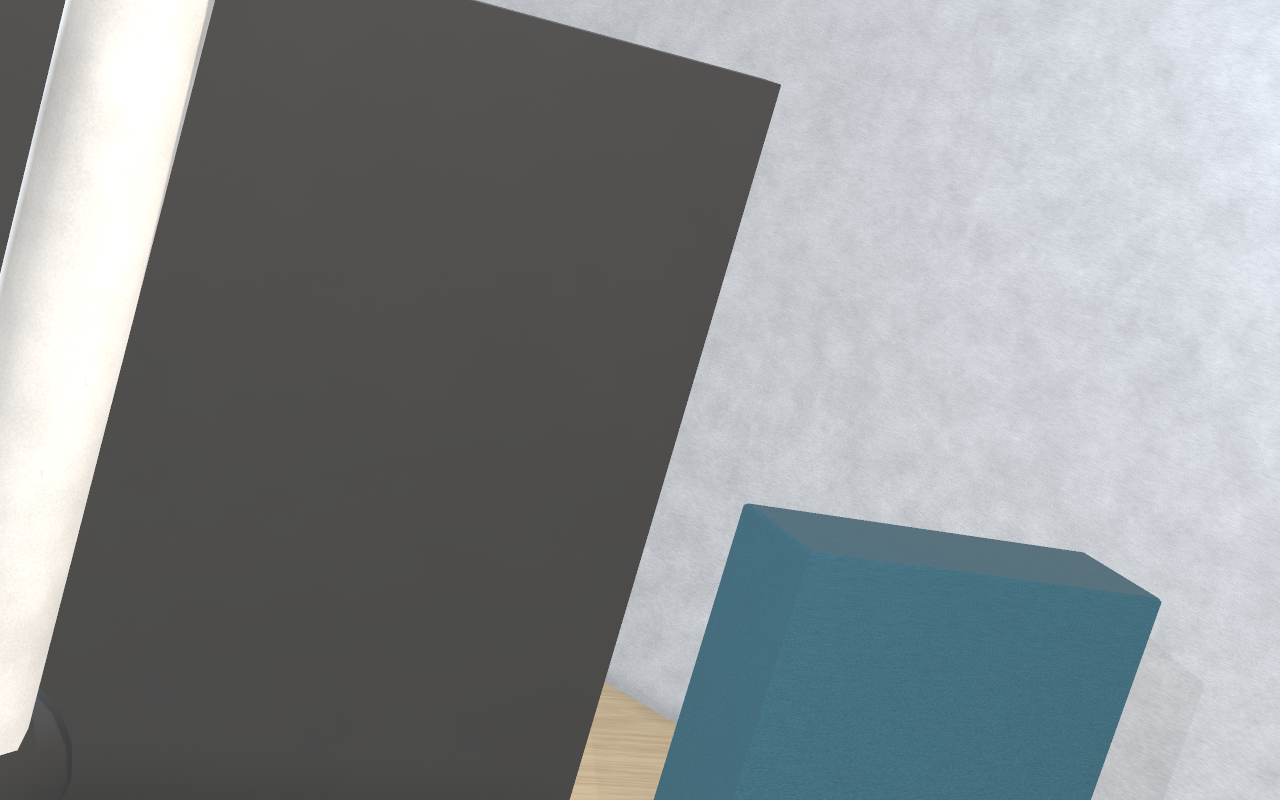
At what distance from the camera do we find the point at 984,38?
305.0 centimetres

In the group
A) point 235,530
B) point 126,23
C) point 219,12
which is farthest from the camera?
point 235,530

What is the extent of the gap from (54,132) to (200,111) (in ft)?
1.251

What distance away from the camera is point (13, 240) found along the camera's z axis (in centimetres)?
57.3

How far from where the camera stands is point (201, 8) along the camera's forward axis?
563 millimetres

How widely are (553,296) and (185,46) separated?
49.3 centimetres

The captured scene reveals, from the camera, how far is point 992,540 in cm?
267.3

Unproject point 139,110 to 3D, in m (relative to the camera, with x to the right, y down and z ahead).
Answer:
(-0.146, -0.085, 0.559)

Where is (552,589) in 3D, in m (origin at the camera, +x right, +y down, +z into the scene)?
(-0.050, 0.109, 1.103)

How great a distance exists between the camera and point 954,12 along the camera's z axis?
308.4 cm

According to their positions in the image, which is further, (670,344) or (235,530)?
(670,344)

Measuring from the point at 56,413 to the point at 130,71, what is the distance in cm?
10.6

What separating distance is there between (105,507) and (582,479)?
0.870 ft

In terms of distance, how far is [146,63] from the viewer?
0.555m

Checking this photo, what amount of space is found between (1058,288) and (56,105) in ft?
8.344

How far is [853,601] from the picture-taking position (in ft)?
7.849

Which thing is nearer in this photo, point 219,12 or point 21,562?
point 21,562

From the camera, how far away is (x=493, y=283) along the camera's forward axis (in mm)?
1028

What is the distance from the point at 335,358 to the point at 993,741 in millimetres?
1754

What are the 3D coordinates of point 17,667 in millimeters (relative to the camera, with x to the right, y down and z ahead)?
(-195, 84, 601)

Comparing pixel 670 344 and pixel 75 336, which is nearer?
pixel 75 336

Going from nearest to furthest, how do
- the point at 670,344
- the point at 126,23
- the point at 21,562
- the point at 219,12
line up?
1. the point at 126,23
2. the point at 21,562
3. the point at 219,12
4. the point at 670,344

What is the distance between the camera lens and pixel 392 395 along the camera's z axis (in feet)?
3.358
